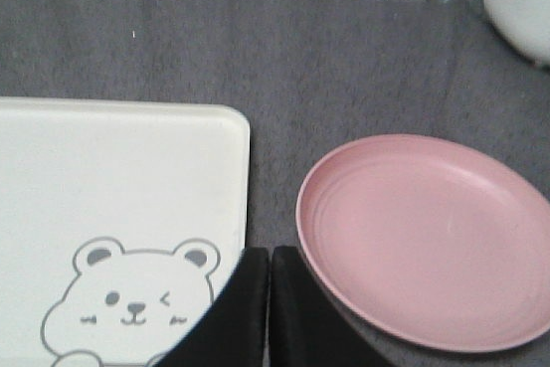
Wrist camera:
### Relative to the TCP, is the pink plate off to the right? True or false?
true

### The pink plate — depth?
Approximately 37.9 centimetres.

